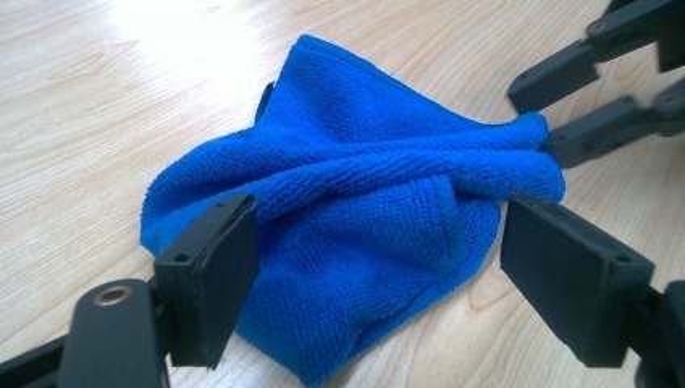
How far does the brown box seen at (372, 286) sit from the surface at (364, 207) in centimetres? not in this picture
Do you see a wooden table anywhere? yes
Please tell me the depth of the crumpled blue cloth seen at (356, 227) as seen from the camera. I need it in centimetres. 10.2 cm
